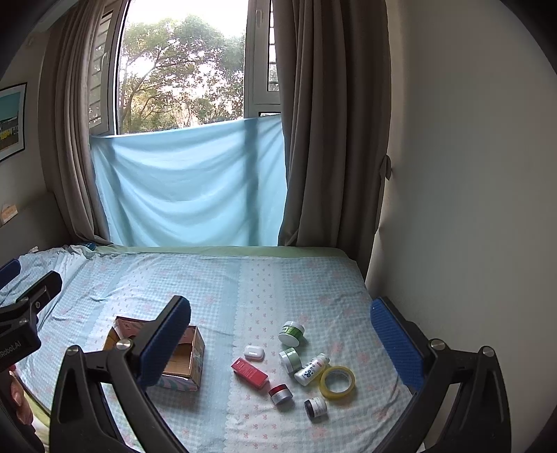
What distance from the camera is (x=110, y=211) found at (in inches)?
45.77

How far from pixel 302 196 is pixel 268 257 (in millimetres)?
321

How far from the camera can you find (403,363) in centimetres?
7.4

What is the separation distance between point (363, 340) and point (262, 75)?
123.7 cm

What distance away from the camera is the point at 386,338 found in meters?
0.09

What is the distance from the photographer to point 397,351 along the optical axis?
8.0 centimetres

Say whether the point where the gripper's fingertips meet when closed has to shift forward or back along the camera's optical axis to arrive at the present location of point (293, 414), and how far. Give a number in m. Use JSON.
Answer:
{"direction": "forward", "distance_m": 0.287}

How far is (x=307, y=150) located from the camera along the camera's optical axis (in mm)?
826

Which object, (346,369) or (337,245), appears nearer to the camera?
(346,369)

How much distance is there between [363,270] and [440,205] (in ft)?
2.04

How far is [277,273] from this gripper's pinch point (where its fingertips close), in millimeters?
780

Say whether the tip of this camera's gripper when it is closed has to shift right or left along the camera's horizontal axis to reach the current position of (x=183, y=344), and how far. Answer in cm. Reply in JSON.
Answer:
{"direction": "left", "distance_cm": 31.2}

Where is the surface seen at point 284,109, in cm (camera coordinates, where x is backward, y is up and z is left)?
(-80.0, 55.3, -2.4)

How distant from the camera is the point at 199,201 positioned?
116.8 cm

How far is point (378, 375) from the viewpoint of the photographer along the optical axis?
49.1 cm

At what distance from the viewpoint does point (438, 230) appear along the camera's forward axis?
569 mm

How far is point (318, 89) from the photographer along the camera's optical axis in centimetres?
67.5

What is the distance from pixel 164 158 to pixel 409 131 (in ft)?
4.02

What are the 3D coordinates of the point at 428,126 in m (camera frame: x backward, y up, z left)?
(-0.545, 0.401, -0.536)

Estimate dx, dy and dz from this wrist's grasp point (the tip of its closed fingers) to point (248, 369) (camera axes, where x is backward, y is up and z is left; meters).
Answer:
(-0.380, -0.326, 0.084)

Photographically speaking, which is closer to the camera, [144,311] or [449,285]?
[449,285]

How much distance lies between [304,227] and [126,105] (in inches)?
51.93

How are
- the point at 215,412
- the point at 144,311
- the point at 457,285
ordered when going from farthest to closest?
the point at 144,311, the point at 457,285, the point at 215,412

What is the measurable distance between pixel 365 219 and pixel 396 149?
379 mm

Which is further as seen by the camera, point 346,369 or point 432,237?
point 432,237

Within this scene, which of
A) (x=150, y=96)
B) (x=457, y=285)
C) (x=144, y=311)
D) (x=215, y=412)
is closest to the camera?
(x=215, y=412)

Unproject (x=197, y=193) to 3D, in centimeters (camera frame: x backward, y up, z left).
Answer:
(-114.3, 25.6, 46.5)
